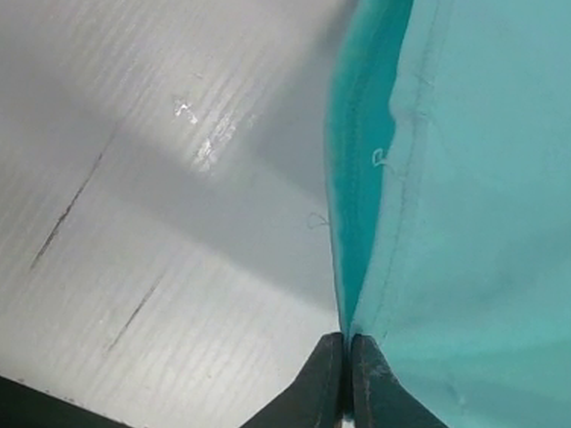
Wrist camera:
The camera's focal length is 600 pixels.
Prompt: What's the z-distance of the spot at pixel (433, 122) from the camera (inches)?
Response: 9.7 inches

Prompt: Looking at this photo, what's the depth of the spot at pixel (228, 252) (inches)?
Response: 9.7 inches

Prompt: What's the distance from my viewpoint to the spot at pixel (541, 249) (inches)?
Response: 10.7 inches

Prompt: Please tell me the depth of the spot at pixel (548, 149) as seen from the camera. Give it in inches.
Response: 10.3 inches

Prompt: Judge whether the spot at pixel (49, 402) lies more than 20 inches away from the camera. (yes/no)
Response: no

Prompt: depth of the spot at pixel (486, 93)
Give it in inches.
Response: 9.8 inches

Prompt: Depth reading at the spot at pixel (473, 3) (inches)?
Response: 9.4 inches

